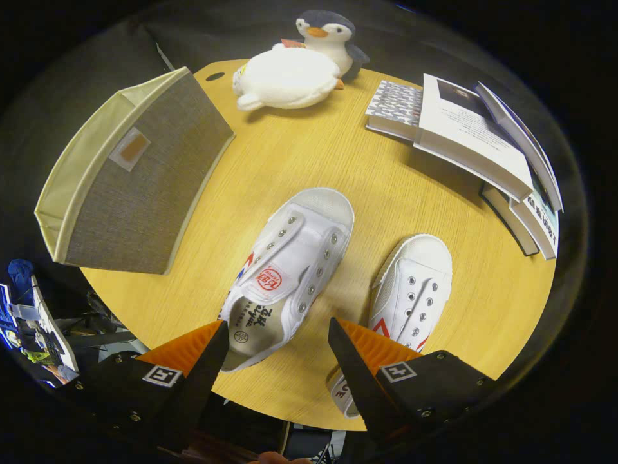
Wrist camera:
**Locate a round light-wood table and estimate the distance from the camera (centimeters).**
[348, 167], 26.7 cm

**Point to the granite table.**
Granite table not found

